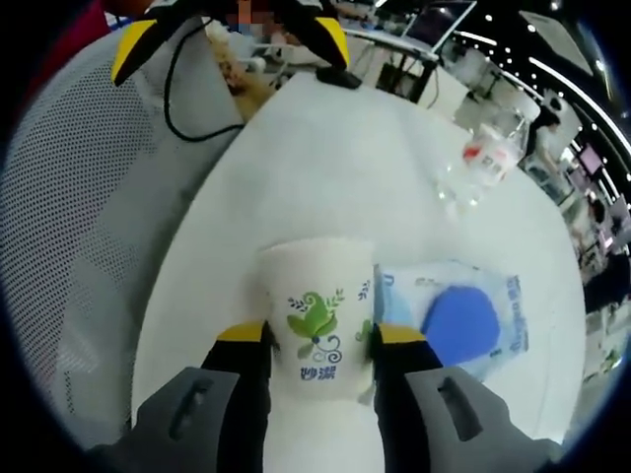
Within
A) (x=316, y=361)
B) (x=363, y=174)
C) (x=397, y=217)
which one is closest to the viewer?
(x=316, y=361)

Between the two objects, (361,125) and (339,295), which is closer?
(339,295)

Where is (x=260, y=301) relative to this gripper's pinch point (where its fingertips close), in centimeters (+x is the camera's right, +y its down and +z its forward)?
(-5.4, -0.6, 1.2)

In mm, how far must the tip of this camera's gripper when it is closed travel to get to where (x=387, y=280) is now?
53

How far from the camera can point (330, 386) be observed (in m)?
0.08

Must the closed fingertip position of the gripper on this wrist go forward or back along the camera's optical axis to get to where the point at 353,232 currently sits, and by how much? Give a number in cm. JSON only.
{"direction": "forward", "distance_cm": 5.5}

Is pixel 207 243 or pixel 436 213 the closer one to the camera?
pixel 207 243

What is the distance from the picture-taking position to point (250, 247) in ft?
0.52

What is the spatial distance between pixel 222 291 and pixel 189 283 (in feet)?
0.09

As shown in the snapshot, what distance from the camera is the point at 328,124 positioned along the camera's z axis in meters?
0.27

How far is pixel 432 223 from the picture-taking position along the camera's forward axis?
0.21 m

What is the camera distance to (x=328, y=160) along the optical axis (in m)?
0.23

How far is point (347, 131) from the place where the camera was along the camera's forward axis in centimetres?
26.6

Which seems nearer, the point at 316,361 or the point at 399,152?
the point at 316,361

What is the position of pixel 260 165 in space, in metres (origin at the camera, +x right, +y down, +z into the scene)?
(-0.062, -0.070, 0.204)

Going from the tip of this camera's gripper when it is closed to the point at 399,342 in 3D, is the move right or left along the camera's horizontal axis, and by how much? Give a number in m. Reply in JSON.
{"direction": "right", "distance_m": 0.025}

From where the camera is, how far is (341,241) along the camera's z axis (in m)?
0.09

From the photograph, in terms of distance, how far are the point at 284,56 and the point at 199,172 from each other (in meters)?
1.38

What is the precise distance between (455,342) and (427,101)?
6.526ft

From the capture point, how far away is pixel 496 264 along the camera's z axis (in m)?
0.20

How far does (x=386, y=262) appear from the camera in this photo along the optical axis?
0.17 metres

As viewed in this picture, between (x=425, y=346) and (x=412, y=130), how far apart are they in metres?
0.36

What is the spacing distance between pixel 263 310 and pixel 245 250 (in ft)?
0.16

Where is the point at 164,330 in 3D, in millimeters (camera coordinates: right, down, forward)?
(-115, 73, 110)

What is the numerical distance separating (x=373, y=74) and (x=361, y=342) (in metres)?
1.83

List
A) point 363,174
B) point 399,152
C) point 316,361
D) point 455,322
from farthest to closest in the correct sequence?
point 399,152 → point 363,174 → point 455,322 → point 316,361

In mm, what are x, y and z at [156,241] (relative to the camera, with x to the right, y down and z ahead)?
(-154, 9, 152)
